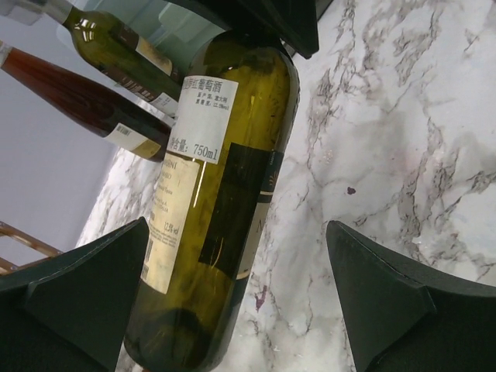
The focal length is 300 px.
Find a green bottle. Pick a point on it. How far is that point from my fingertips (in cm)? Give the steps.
Where the fingertips would meet: at (236, 228), depth ≈ 14.9 cm
Green bottle: at (105, 43), depth ≈ 39.7 cm
Forward = object depth − fingertip depth = 39.7 − 14.9 = 24.8 cm
Right of the fingertips ≈ -18.5 cm
Down from the fingertips ≈ -21.3 cm
Total distance = √(forward² + right² + down²) = √(24.8² + (-18.5)² + (-21.3)²) = 37.6 cm
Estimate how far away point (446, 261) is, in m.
0.234
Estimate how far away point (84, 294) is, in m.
0.093
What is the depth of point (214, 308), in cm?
17.9
